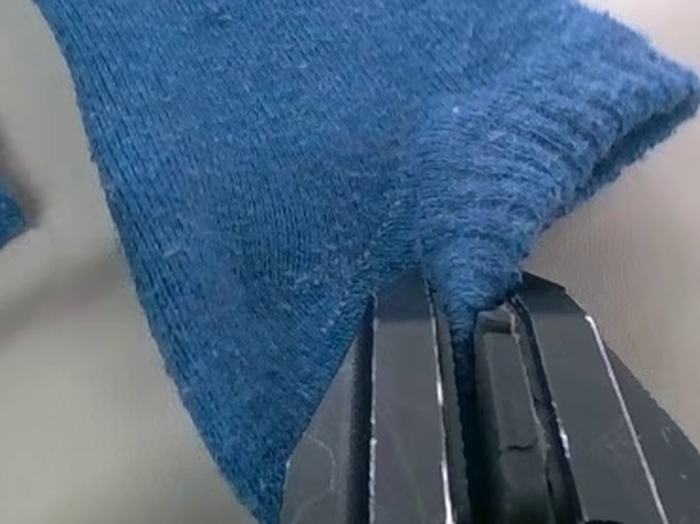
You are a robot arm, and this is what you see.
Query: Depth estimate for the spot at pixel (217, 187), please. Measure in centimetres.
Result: 10.6 centimetres
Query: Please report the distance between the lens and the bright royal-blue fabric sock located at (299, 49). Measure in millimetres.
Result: 118 millimetres
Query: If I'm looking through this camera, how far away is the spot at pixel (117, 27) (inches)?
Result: 4.6 inches
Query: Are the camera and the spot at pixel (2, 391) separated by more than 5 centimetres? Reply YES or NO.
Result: YES
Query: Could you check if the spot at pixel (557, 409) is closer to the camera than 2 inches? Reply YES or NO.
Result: NO
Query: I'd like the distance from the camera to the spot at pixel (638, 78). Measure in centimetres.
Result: 9.6 centimetres
